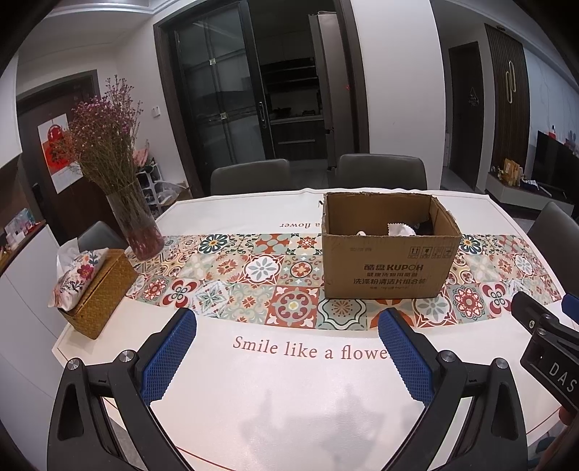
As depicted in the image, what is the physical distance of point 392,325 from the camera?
3.74 inches

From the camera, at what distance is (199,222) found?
76.9 centimetres

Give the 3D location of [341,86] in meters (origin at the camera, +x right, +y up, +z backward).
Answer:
(0.408, 1.196, -1.320)

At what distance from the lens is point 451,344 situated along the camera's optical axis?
0.28 m

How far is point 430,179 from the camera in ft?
4.63

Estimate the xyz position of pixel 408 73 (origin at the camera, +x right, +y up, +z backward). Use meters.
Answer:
(0.813, 1.157, -0.975)

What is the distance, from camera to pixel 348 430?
221mm

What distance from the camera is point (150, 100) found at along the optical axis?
55.47 inches

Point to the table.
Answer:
(289, 416)

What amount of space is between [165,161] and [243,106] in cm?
91.5

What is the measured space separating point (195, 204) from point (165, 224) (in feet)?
0.58

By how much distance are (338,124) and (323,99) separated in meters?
0.24

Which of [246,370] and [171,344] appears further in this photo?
[246,370]

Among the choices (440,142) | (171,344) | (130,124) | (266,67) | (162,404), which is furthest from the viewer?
(266,67)

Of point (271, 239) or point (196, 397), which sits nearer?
point (196, 397)

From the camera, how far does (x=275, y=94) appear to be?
324.8cm

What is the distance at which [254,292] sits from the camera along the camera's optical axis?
46.4cm

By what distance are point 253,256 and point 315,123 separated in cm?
327.8
